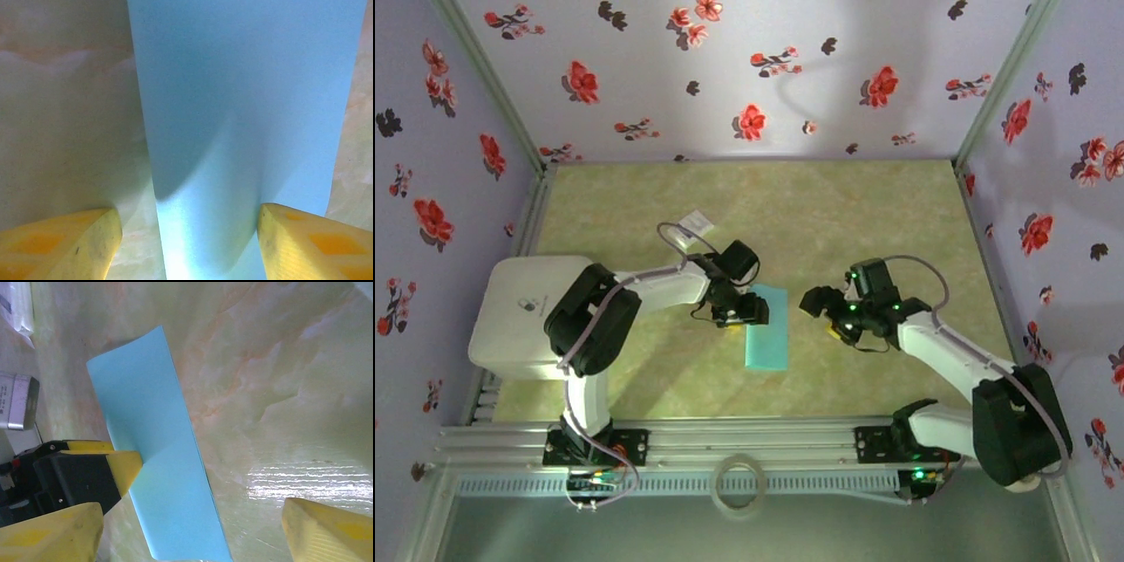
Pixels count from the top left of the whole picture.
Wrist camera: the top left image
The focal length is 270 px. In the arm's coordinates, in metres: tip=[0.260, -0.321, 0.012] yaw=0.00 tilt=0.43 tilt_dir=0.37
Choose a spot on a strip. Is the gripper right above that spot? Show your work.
Strip: pixel (249, 75)
Where the gripper would land: (184, 199)
Error right in the image ≈ 0.020 m
Error up in the image ≈ 0.044 m
Image right, in the arm's axes = (cos(yaw), sin(yaw)) = (cos(0.00), sin(0.00)) = (1.000, 0.000)
Image up, in the arm's axes = (-sin(yaw), cos(yaw)) = (0.000, 1.000)
Move = error right · image right + error up · image up = 0.020 · (1.000, 0.000) + 0.044 · (0.000, 1.000) = (0.020, 0.044) m
Target = tip + move = (0.260, -0.321) + (0.020, 0.044) = (0.280, -0.277) m
Distance to move = √(0.020² + 0.044²) = 0.048 m
Lined up (within 0.02 m)? 0.048 ≥ 0.02, so no
